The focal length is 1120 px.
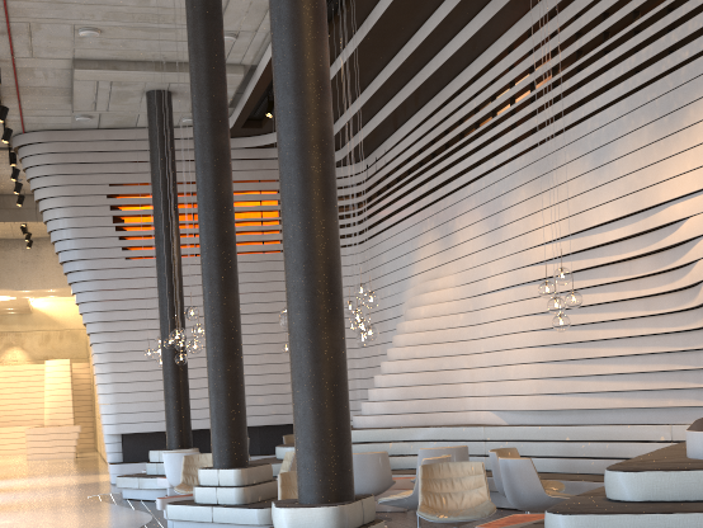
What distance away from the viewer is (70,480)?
71.3ft

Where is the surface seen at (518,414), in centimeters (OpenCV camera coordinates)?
(196, 176, 1298)

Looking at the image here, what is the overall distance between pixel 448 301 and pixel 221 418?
173 inches

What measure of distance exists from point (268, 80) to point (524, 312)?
6.00m

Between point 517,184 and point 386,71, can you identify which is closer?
point 517,184

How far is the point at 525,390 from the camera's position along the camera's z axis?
12.6 meters

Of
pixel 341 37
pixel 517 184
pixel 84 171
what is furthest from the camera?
pixel 84 171

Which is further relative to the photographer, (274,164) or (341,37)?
(274,164)

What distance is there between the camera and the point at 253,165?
20.2 metres

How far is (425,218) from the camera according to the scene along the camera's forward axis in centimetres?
1597

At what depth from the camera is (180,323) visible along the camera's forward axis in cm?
1674

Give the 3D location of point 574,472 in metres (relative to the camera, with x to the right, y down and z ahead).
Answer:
(2.42, 2.26, 11.90)

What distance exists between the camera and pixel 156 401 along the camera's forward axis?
779 inches

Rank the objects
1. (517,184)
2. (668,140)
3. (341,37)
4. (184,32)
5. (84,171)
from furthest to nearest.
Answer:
(84,171) > (184,32) > (341,37) > (517,184) > (668,140)

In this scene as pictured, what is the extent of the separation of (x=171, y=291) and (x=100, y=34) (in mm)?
3800

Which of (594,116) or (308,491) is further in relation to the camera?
(594,116)

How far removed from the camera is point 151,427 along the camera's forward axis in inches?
778

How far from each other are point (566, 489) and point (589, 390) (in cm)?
110

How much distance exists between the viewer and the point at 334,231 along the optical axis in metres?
7.35

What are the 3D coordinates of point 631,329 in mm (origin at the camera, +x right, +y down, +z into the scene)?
(2766, 640, 10918)

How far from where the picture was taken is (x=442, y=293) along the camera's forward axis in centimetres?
1488

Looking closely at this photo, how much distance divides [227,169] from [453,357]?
167 inches

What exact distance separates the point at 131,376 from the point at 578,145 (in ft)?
36.3
